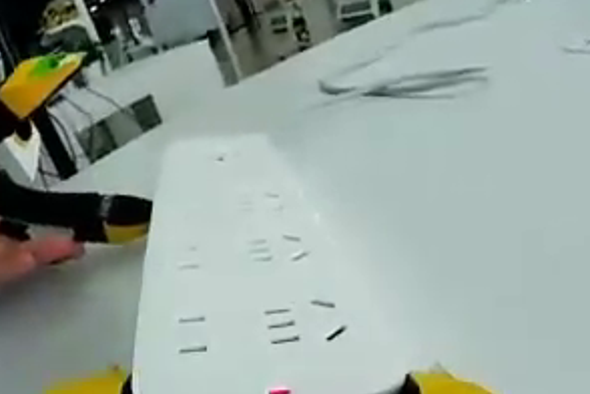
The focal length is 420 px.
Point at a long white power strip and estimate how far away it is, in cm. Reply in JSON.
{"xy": [263, 360], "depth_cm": 9.9}
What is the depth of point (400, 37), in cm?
59.1
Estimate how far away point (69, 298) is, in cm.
24.3
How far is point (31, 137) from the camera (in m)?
0.298
